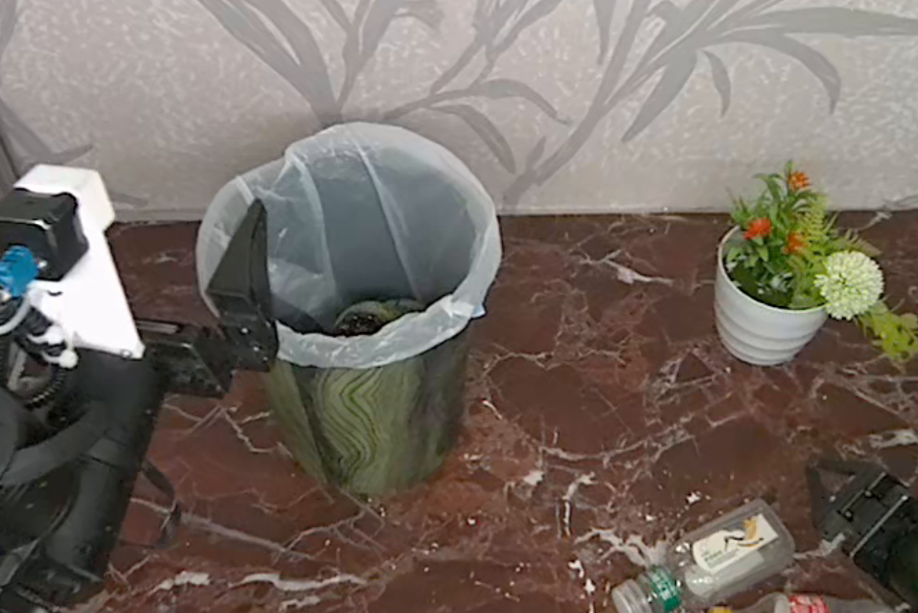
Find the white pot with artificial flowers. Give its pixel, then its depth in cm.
(787, 263), 99.5 cm
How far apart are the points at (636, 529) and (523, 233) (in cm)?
40.3
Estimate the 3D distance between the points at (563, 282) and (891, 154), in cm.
42.7
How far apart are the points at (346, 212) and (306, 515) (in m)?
0.294
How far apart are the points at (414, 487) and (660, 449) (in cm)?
25.1
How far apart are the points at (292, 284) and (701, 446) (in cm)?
44.2
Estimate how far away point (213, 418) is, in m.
1.054
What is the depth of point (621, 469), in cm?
101.5
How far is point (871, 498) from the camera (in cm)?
73.3
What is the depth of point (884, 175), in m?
1.236
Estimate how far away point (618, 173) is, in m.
1.228
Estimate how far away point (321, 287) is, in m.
1.020
